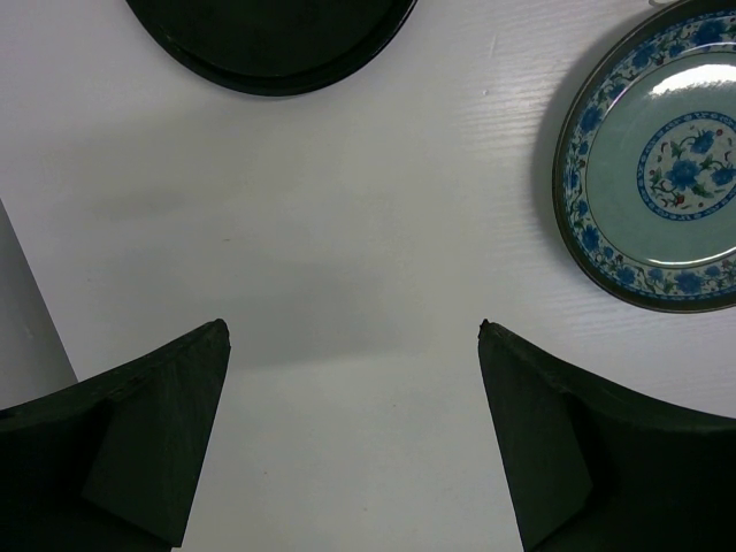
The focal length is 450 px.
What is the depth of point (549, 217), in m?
0.239
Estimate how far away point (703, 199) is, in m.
0.229
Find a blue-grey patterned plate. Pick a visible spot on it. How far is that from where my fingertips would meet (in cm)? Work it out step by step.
Where the fingertips would meet: at (351, 332), depth ≈ 14.9 cm
Blue-grey patterned plate: at (645, 161), depth ≈ 22.5 cm
Forward = object depth - fingertip depth = 22.5 - 14.9 = 7.6 cm
Right of the fingertips ≈ 14.4 cm
Down from the fingertips ≈ -7.6 cm
Total distance = sqrt(forward^2 + right^2 + down^2) = sqrt(7.6^2 + 14.4^2 + (-7.6)^2) = 18.0 cm
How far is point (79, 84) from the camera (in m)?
0.233
